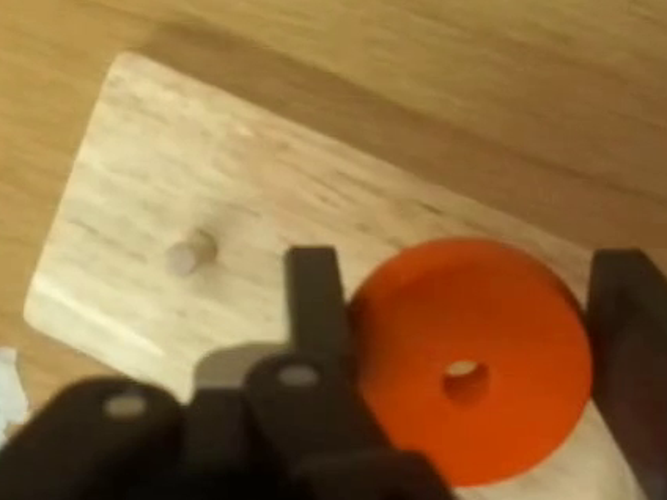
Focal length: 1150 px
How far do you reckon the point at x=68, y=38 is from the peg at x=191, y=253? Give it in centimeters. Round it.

5 centimeters.

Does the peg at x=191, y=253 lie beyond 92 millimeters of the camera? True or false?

True.

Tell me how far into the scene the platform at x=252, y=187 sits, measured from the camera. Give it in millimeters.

197 millimeters.

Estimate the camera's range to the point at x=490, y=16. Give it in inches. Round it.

8 inches.

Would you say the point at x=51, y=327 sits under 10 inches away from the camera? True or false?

True.

